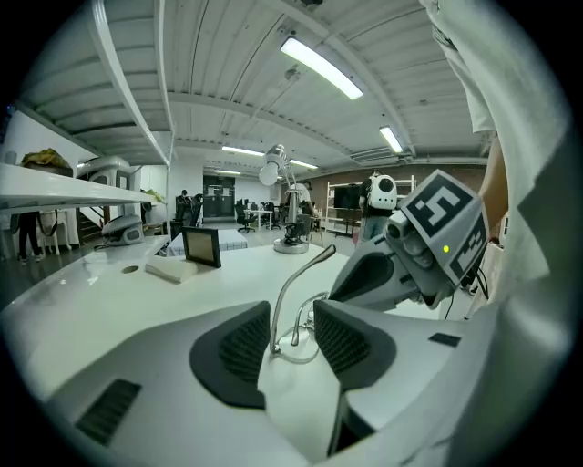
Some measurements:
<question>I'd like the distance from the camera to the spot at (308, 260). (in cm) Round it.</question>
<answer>about 46 cm</answer>
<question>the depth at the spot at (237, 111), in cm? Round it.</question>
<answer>about 193 cm</answer>
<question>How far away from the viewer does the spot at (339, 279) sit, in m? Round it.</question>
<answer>about 0.17 m</answer>
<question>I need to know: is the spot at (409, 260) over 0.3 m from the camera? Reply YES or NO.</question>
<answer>NO</answer>
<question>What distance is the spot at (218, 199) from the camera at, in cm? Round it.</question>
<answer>about 454 cm</answer>
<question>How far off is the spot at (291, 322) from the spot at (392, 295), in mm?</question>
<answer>about 148 mm</answer>
